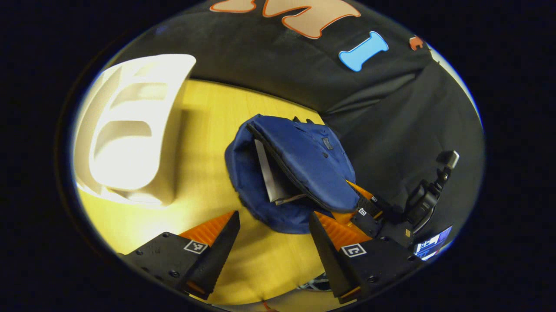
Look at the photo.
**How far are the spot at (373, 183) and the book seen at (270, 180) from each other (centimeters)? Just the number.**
63.1

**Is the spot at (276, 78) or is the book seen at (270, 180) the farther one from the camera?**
spot at (276, 78)

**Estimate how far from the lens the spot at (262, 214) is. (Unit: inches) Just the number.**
9.8

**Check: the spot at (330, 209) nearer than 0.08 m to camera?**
No.

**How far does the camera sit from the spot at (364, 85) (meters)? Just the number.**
0.459

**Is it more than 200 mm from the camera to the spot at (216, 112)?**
Yes.

